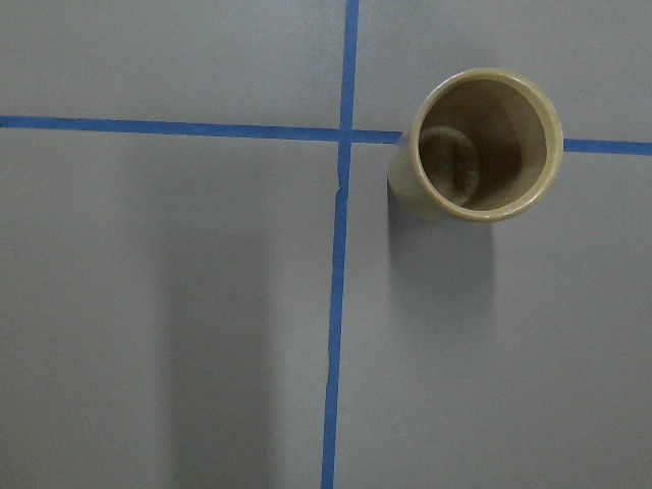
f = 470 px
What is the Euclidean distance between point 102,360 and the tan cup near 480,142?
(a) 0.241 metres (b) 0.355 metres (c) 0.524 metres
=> (b) 0.355 metres
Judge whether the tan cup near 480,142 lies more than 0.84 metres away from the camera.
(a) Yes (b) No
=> (b) No
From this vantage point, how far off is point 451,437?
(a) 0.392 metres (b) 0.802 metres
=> (a) 0.392 metres
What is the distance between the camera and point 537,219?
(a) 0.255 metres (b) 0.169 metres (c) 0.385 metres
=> (c) 0.385 metres
